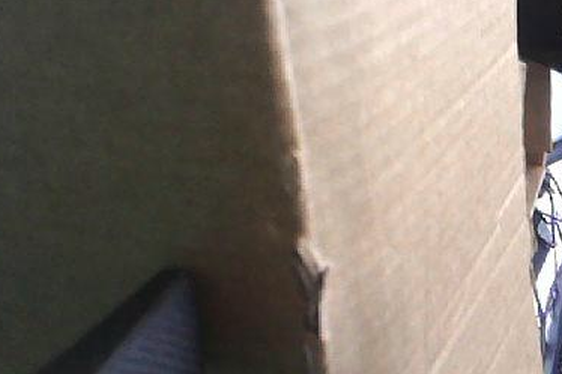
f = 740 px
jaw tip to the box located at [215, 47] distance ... 5.2 centimetres
